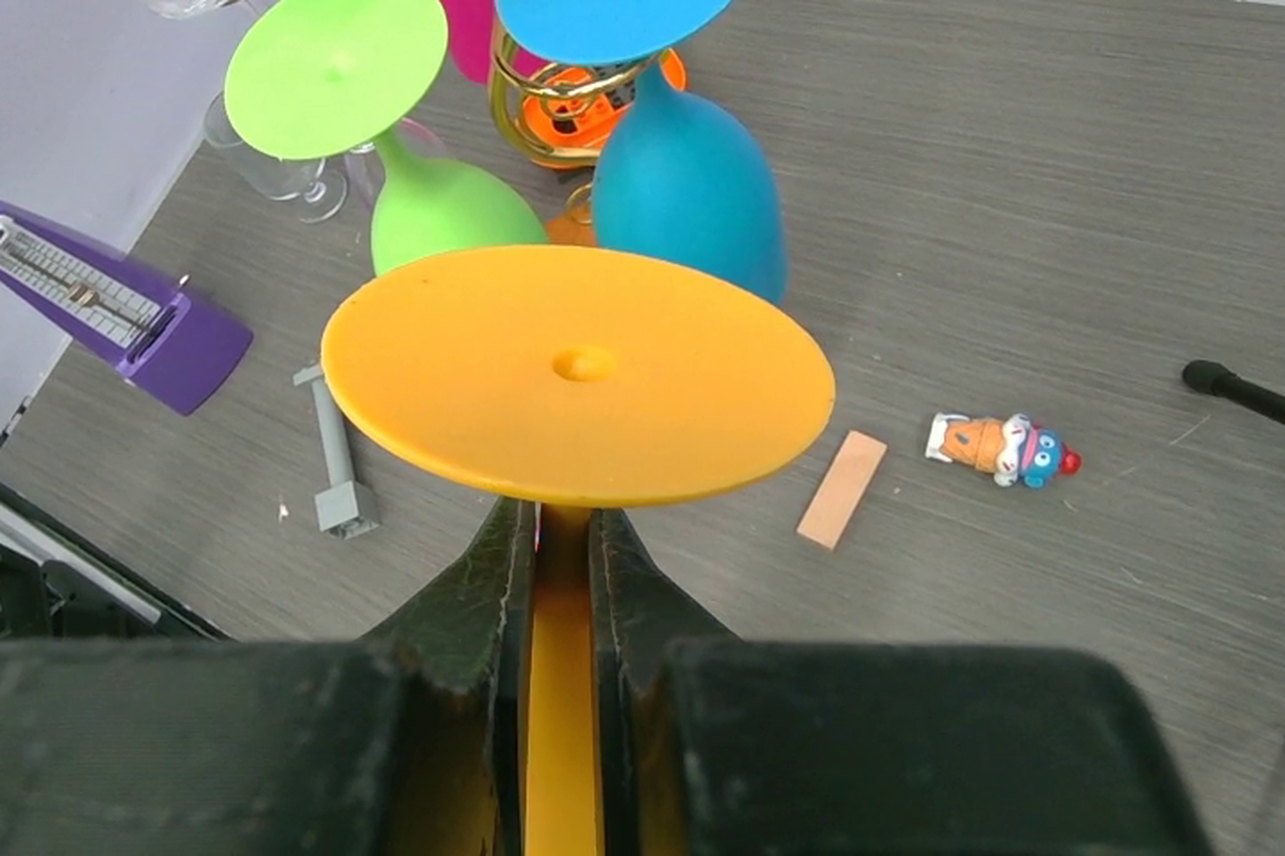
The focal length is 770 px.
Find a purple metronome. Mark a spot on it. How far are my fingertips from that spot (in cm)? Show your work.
Where the fingertips would meet: pixel (564, 517), depth ≈ 14.9 cm
Purple metronome: pixel (168, 339), depth ≈ 61.1 cm
Forward = object depth - fingertip depth = 61.1 - 14.9 = 46.2 cm
Right of the fingertips ≈ -32.5 cm
Down from the fingertips ≈ -8.9 cm
Total distance = sqrt(forward^2 + right^2 + down^2) = sqrt(46.2^2 + (-32.5)^2 + (-8.9)^2) = 57.2 cm
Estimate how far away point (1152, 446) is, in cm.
45.0
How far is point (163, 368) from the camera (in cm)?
62.1
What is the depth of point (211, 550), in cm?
61.2
